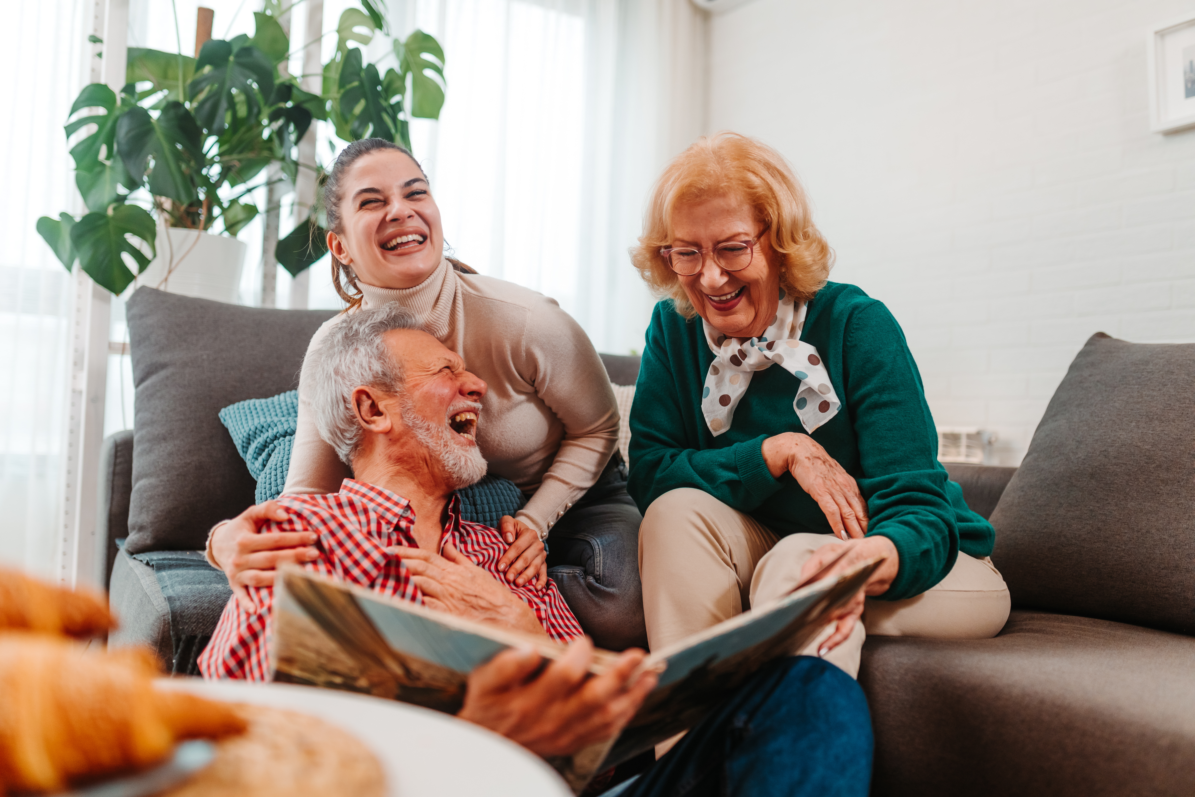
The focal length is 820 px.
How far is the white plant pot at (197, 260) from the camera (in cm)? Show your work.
Edge pixels: (138, 277), (237, 296)
Physical span: about 28.7 cm
Span in pixels = sqrt((237 - 138)^2 + (296 - 277)^2) = 101 px
Depth = focal length * physical span / span in pixels = 820 * 28.7 / 101 = 233.0 cm
